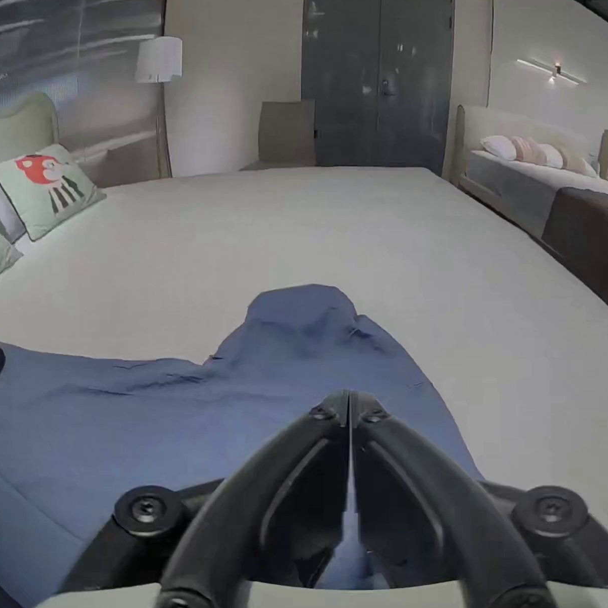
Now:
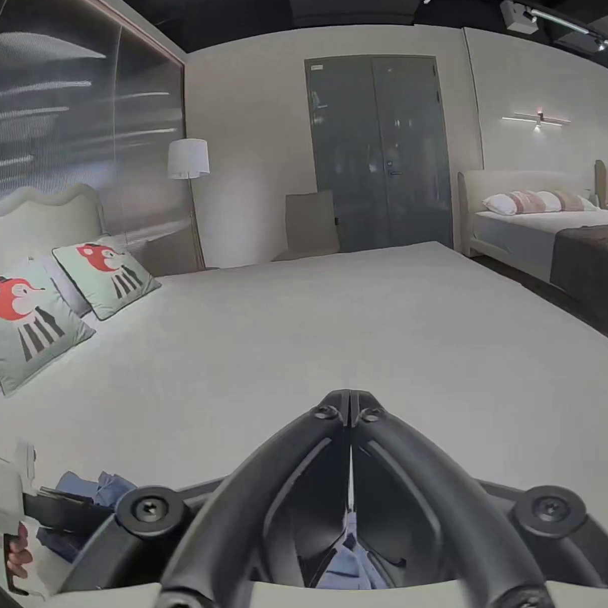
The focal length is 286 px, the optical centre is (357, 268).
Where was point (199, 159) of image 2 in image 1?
[171, 60]
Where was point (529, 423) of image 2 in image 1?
[548, 468]
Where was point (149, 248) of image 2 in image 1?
[108, 158]
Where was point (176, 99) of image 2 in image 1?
[157, 3]
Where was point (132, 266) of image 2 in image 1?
[74, 177]
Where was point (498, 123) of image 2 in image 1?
[512, 64]
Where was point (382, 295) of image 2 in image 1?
[350, 220]
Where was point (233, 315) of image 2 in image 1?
[162, 233]
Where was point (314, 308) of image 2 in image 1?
[259, 229]
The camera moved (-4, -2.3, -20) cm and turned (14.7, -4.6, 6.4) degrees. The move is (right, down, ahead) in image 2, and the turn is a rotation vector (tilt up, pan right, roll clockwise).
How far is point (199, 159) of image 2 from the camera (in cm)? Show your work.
Same point in image 1: (171, 60)
Lens distortion: too large to triangulate
Depth by eye ≈ 202.5 cm
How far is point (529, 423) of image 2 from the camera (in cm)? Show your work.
Same point in image 1: (548, 468)
Lens distortion: too large to triangulate
Depth by eye ≈ 31.0 cm
